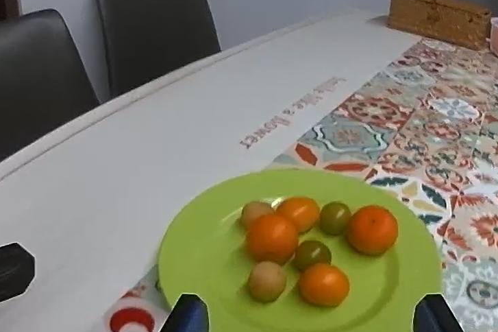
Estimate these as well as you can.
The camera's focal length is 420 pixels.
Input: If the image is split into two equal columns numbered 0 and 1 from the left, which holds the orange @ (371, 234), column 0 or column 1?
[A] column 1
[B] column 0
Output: [A]
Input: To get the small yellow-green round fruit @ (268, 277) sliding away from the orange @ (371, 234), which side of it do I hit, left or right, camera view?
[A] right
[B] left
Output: [A]
